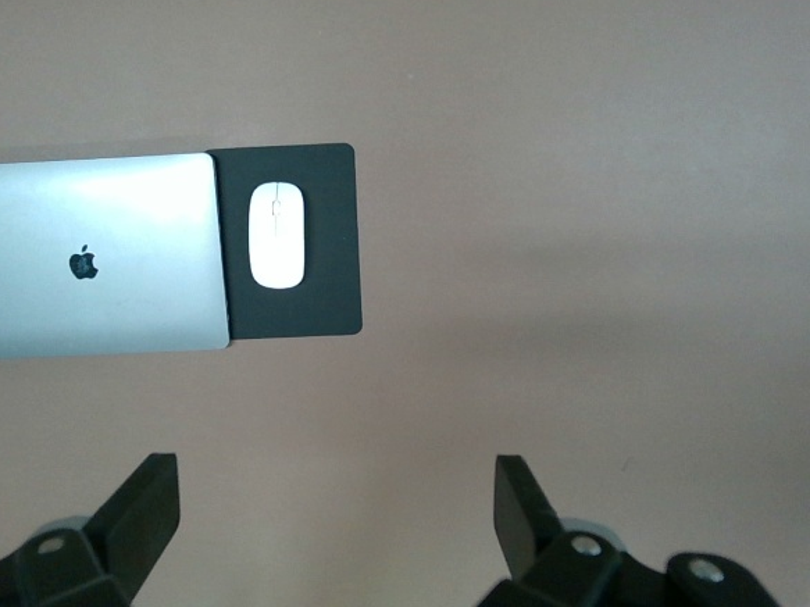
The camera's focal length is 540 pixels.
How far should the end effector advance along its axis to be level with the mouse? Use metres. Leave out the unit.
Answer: 0.414
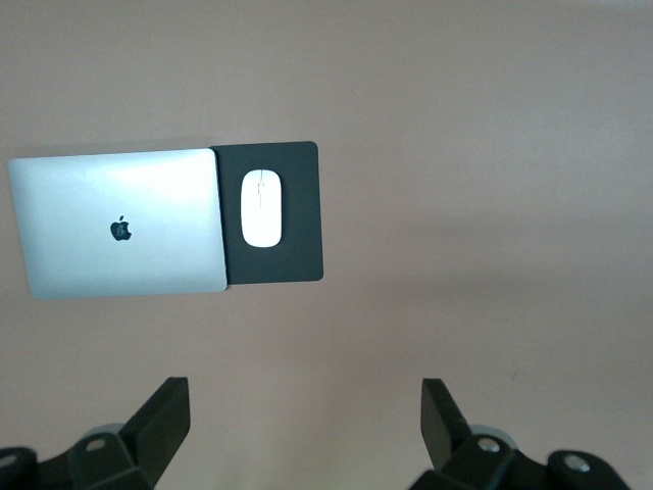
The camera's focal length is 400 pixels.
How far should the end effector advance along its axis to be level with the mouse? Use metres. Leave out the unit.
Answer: 0.422
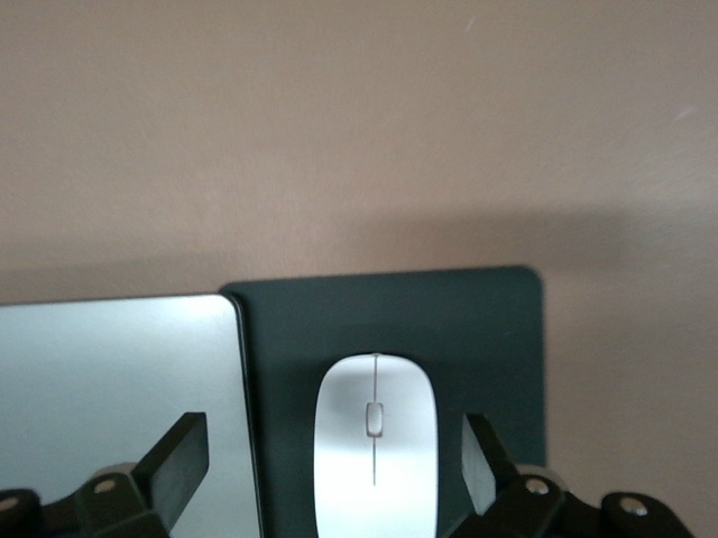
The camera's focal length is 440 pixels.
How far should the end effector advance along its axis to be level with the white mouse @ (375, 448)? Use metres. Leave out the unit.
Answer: 0.044
